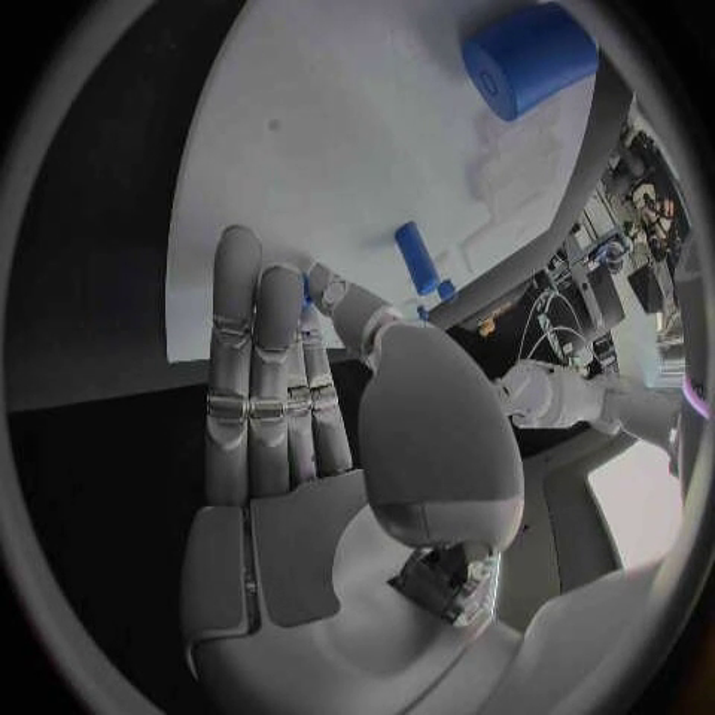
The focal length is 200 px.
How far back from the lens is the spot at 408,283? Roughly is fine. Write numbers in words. twenty-three centimetres
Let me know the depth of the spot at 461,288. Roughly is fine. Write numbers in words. thirty-two centimetres
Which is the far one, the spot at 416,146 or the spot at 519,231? the spot at 519,231
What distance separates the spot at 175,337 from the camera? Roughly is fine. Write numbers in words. thirteen centimetres
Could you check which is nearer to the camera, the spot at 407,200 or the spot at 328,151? the spot at 328,151
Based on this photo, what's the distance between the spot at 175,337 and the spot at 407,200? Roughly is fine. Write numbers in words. nineteen centimetres
